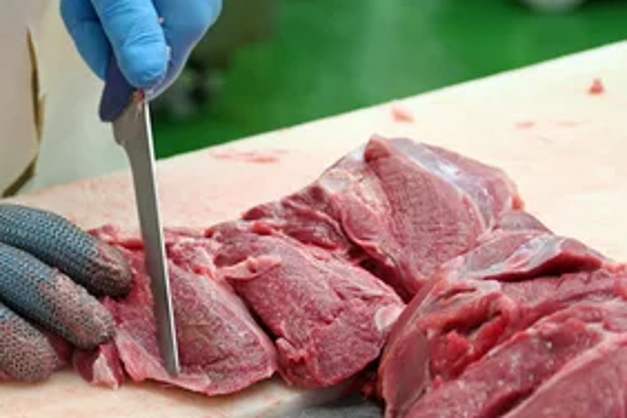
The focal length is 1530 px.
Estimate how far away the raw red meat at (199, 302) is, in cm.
61.7
